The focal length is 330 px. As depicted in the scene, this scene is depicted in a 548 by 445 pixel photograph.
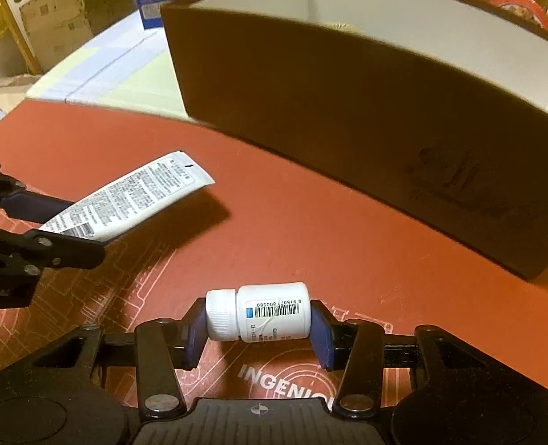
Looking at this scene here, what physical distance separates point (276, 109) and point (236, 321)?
16.2cm

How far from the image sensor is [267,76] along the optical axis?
0.698 feet

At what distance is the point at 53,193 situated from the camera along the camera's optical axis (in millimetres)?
259

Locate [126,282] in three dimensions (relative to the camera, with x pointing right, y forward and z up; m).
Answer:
(-0.098, 0.205, -0.040)

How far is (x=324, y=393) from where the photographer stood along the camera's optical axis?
0.528 ft

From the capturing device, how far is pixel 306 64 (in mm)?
187

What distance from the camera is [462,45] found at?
301 millimetres

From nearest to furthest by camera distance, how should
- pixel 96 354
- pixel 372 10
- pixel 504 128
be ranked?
pixel 96 354 < pixel 504 128 < pixel 372 10

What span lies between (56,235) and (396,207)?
0.714 ft

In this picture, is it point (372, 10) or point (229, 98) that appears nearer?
point (229, 98)

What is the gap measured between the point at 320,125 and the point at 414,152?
66 millimetres

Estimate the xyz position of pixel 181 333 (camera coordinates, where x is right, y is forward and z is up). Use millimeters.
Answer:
(-28, 95, -34)

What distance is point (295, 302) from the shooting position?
0.126 metres

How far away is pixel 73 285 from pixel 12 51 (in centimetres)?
158.4

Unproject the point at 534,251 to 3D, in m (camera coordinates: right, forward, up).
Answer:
(0.173, 0.170, -0.018)

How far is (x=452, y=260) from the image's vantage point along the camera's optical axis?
0.206 m

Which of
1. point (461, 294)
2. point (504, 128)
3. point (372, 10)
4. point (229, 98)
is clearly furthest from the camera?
point (372, 10)

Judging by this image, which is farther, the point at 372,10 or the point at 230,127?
the point at 372,10

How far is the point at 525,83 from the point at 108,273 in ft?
1.492

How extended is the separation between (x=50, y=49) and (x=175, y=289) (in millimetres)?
1330

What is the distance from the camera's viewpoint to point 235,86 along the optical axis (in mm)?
238

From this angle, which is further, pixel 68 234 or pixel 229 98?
pixel 229 98

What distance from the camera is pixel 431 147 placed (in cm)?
17.6
